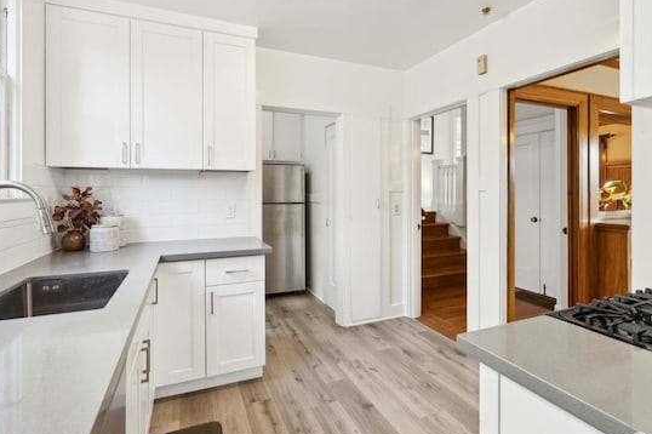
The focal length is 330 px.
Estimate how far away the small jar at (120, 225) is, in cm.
222.1
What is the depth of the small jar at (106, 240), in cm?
204.9
